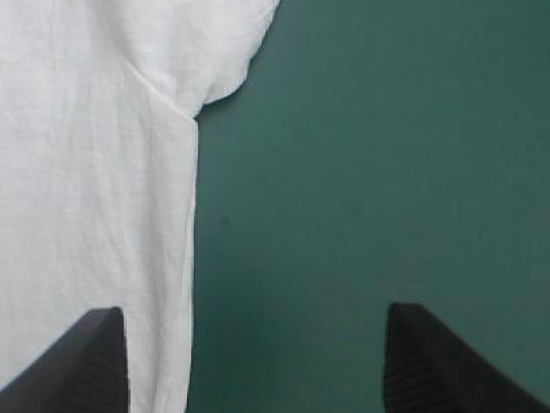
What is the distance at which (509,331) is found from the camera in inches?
11.54

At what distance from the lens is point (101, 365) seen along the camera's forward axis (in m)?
0.103

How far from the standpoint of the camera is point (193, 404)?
0.274 metres

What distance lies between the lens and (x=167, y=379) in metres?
0.272

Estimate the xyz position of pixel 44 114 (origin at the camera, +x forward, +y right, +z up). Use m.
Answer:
(0.278, -0.096, 0.038)

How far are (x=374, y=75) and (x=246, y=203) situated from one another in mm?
80

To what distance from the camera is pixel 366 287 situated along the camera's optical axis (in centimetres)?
28.8

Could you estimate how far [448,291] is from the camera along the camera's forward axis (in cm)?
29.2

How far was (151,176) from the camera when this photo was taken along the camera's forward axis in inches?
11.04

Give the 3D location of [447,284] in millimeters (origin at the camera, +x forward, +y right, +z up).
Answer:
(292, 72, -32)

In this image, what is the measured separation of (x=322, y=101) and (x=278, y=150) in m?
0.030

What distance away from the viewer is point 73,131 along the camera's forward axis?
27.9 centimetres

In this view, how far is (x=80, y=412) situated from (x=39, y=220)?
193 millimetres

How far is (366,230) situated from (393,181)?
0.081 ft

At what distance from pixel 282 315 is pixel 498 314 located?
9.1 cm

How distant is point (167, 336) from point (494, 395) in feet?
0.655

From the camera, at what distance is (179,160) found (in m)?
0.283

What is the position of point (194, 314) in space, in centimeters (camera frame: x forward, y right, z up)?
(27.8, -3.3, -4.4)
